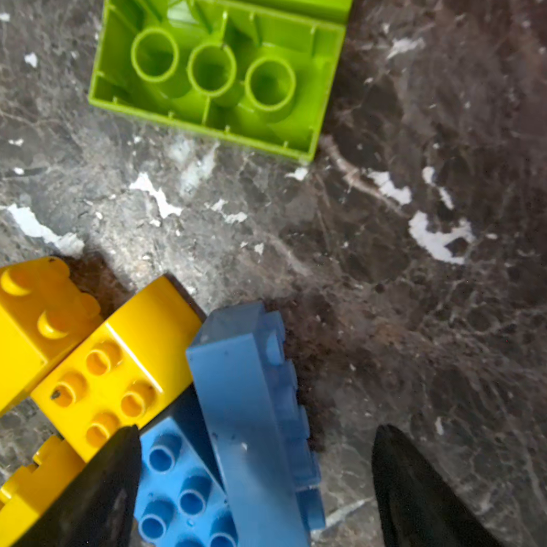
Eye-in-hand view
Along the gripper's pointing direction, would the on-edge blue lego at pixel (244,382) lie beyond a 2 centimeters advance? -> No
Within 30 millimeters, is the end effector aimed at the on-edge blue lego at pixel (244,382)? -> Yes
